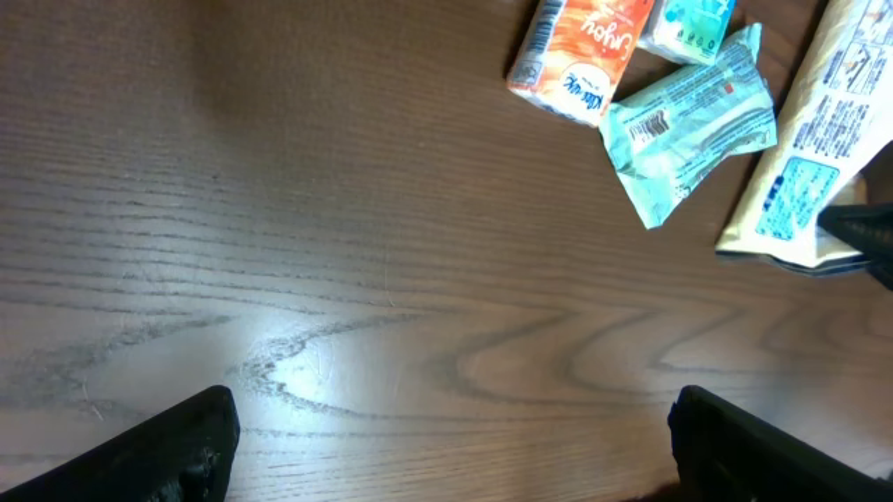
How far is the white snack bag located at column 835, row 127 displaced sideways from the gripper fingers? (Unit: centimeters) For the white snack bag located at column 835, row 127: 27.3 cm right.
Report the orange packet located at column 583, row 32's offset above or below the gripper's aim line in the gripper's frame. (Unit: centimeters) The gripper's vertical error to the orange packet located at column 583, row 32, expressed in its own frame, is 7.2 cm up.
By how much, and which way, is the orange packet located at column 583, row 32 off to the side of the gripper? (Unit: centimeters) Should be 6.5 cm right.
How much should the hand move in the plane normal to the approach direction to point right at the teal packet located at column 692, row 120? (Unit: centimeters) To center the teal packet located at column 692, row 120 on the tool axis, the gripper moves 14.3 cm right and 2.5 cm up.
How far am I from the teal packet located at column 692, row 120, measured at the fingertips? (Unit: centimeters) Around 24.8 cm to the teal packet located at column 692, row 120.
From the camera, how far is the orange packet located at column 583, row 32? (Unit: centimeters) Looks like 21.8 cm.
